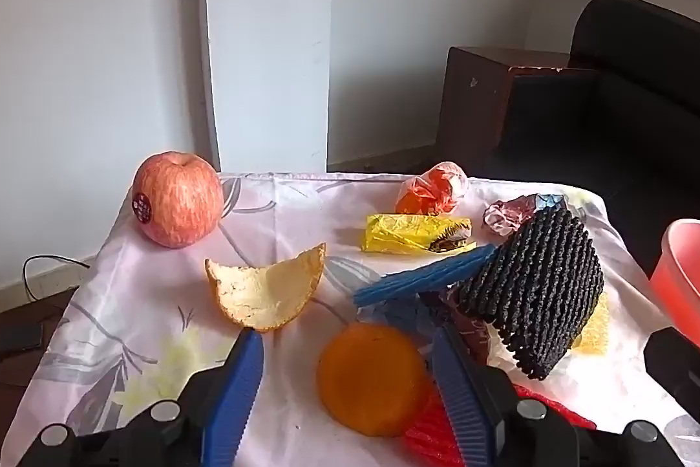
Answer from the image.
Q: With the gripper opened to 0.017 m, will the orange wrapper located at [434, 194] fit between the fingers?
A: No.
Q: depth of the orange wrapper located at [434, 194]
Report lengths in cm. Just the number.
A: 34.3
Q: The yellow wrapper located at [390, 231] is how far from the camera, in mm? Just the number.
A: 328
